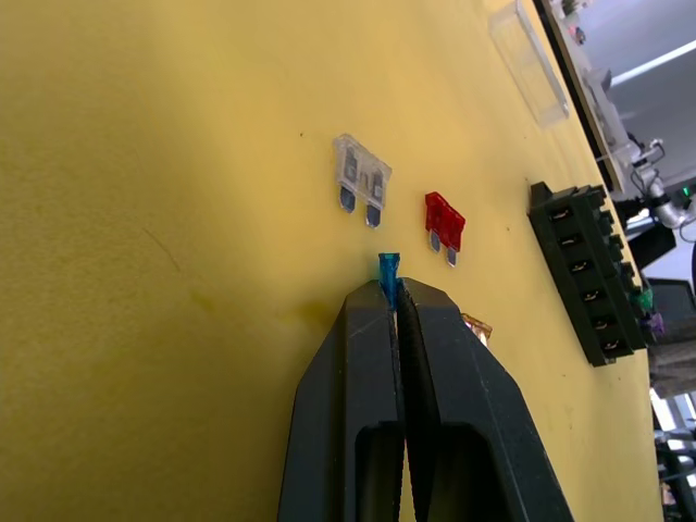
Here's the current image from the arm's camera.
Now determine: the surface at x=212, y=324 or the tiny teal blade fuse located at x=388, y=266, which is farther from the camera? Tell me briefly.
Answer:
The tiny teal blade fuse located at x=388, y=266, I'd say.
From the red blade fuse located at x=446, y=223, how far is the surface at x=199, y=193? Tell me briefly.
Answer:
roughly 8.5 cm
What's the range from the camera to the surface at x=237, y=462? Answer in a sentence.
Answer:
That's 6.4 cm.
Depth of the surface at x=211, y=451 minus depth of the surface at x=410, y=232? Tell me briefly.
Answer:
-6.1 cm, approximately.
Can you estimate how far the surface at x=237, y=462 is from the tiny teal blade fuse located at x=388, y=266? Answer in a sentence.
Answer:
My estimate is 5.3 cm.
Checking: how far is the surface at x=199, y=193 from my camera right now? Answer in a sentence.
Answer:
I'd say 7.4 cm.
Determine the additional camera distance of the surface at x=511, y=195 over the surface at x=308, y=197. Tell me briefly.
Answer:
Estimated 11.8 cm.
